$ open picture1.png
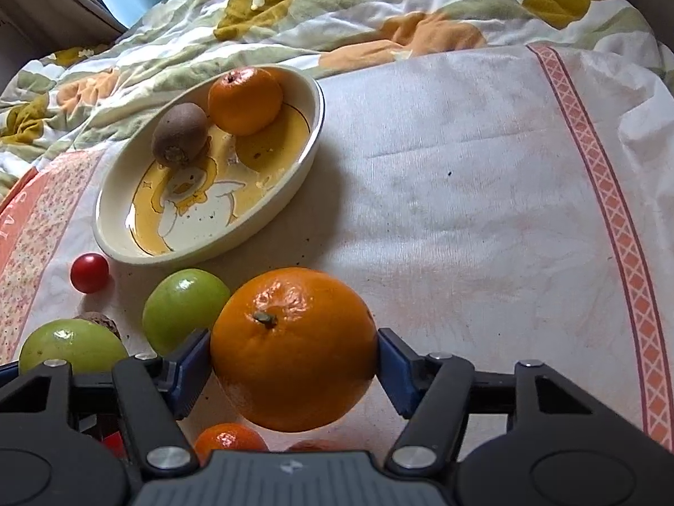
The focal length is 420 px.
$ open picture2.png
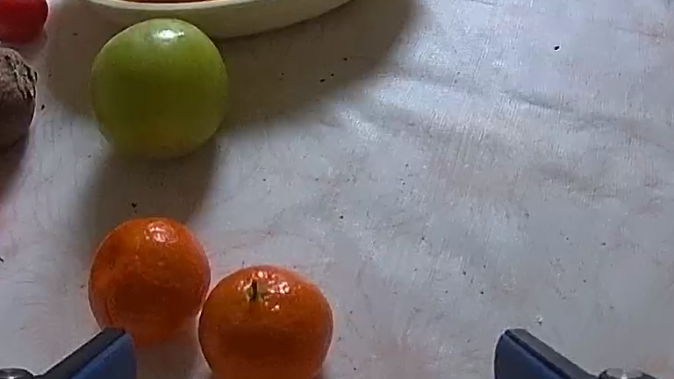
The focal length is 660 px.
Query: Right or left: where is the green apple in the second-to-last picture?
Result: Left
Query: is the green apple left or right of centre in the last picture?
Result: Left
